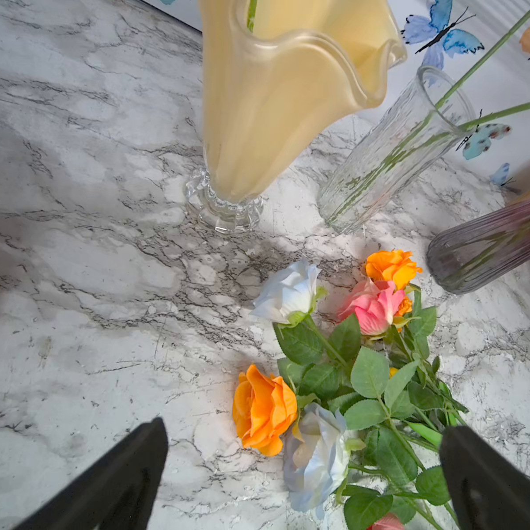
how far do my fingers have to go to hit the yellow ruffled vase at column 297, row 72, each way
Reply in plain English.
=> Measured from the fingertips in the gripper frame, the yellow ruffled vase at column 297, row 72 lies 0.3 centimeters left, 10.5 centimeters up and 12.8 centimeters forward.
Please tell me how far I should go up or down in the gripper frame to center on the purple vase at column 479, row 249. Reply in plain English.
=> In the end effector's frame, the vertical correction needed to align with the purple vase at column 479, row 249 is 7.5 centimeters down.
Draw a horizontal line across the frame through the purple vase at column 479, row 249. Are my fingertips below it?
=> Yes.
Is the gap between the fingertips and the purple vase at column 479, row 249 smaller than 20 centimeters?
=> no
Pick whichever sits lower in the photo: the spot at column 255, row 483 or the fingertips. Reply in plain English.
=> The spot at column 255, row 483 is lower in the photo.
